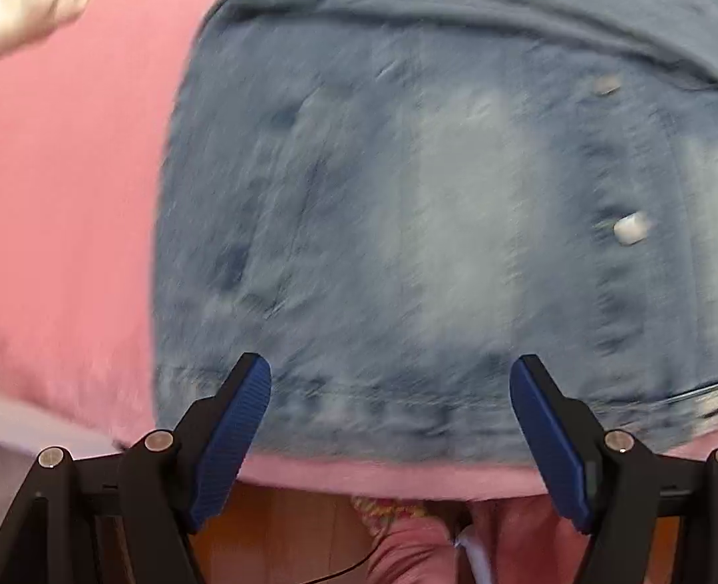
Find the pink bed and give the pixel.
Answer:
(36, 192)

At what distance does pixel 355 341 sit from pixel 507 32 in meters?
0.25

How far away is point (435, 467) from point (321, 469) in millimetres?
63

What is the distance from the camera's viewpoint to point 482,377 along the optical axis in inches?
8.18

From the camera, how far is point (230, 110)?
237 mm

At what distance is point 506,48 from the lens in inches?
9.68

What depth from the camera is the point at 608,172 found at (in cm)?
22.5

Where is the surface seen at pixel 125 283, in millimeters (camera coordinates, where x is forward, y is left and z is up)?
(224, 145, 2)

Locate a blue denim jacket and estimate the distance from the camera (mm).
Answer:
[469,192], 226 mm

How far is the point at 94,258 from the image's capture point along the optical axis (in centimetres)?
22.7

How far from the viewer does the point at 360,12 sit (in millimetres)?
252

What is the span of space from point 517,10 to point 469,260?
22.0 centimetres

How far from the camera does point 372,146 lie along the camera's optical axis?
0.23 metres

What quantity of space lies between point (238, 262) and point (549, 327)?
0.578ft

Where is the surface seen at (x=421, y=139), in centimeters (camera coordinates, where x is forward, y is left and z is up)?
(23.2, -3.7, 9.1)

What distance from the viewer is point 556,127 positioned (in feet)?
0.76
